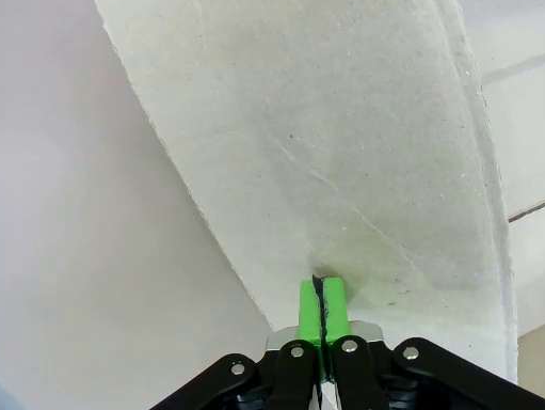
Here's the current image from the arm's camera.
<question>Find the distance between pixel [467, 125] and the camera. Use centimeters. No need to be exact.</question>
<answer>Its depth is about 9 cm.</answer>
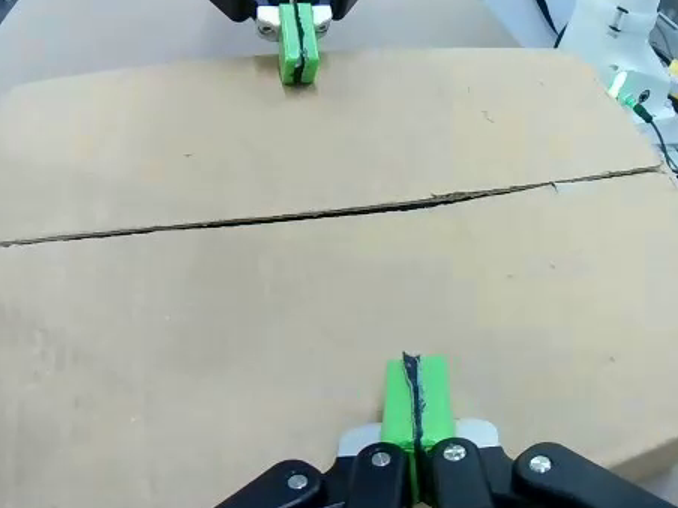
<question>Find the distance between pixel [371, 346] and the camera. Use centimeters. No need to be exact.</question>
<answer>Its depth is about 18 cm.</answer>
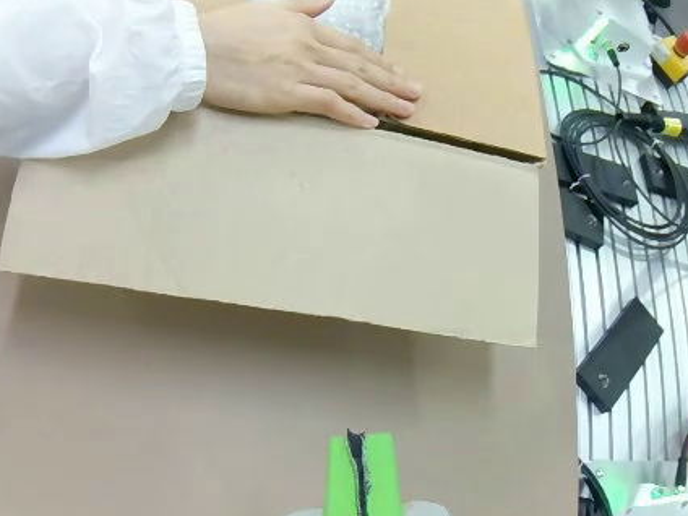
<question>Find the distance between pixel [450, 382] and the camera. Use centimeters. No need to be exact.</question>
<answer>Its depth is about 42 cm.</answer>
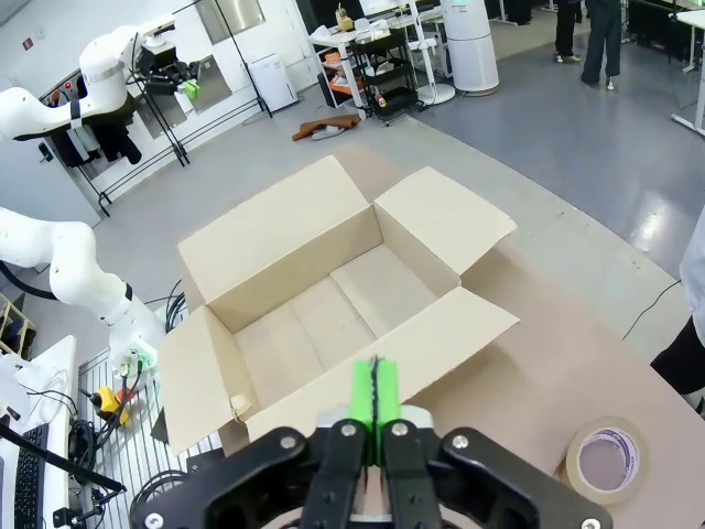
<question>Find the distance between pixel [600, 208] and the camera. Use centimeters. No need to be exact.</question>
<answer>Its depth is about 179 cm.</answer>
